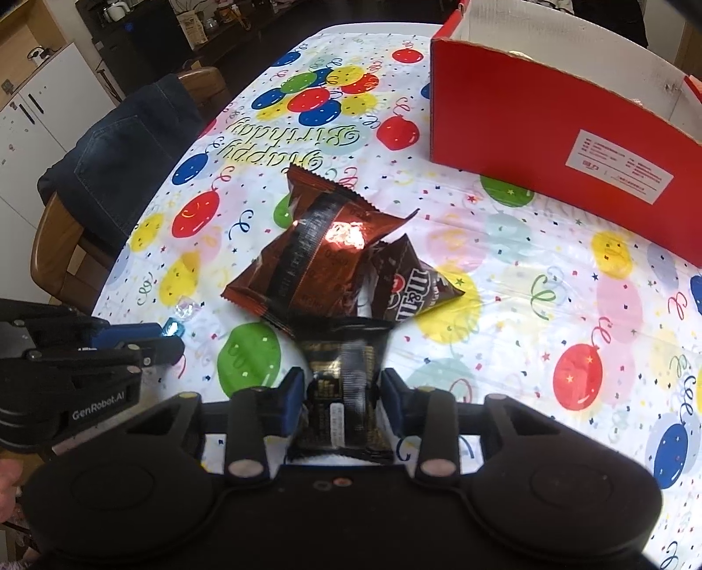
Query: Is pixel (243, 318) farther from the camera than pixel (422, 351), or is it the other way around?
Result: Pixel (243, 318)
Query: Please report the distance between the lens and the red cardboard box at (549, 132). Round it. Write numbers in words.
Result: Sixteen centimetres
Query: Tell me whether the black-and-gold snack packet at (345, 386) is closer to the camera than the shiny copper-brown snack bag at (316, 259). (yes/no)
Result: Yes
Query: Which of these two is further from the camera: pixel (95, 351), pixel (257, 52)?
Result: Pixel (257, 52)
Query: How big is the depth gap between pixel (265, 23) and pixel (359, 244)? Round it. Write numbers in words.
Result: One hundred ninety-seven centimetres
Query: How far does pixel (140, 101) lie from the point of view of this shot? Round it. Write numbers in words.
Result: Thirty-six centimetres
Query: I want to know how far the shiny copper-brown snack bag at (316, 259) is from the red cardboard box at (549, 132). Round it. Write numbers in words.
Result: Seventeen centimetres
Query: For the log: distance between pixel (265, 23) and pixel (140, 101)? Round it. Write numbers in words.
Result: Two hundred eighty-five centimetres
